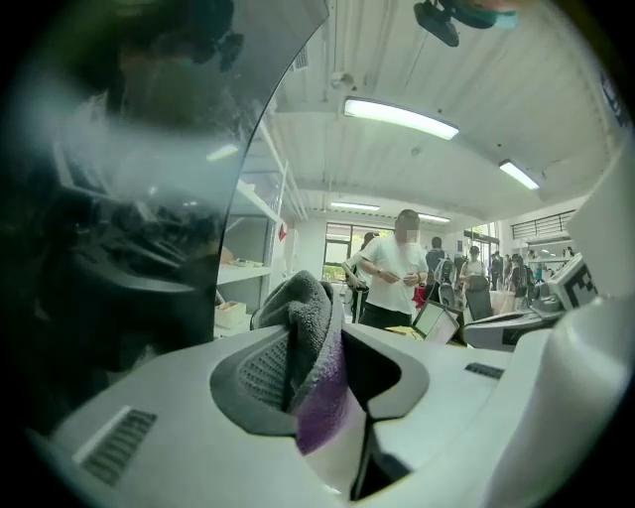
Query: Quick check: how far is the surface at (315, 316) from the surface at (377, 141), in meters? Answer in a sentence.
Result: The real-world distance between the surface at (315, 316) and the surface at (377, 141) is approximately 2.683 m.
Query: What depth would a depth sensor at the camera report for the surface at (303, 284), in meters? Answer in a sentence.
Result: Relative to the camera, the surface at (303, 284) sits at a depth of 0.110 m.
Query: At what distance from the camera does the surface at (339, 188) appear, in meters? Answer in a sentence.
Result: The estimated depth of the surface at (339, 188) from the camera is 3.310 m.
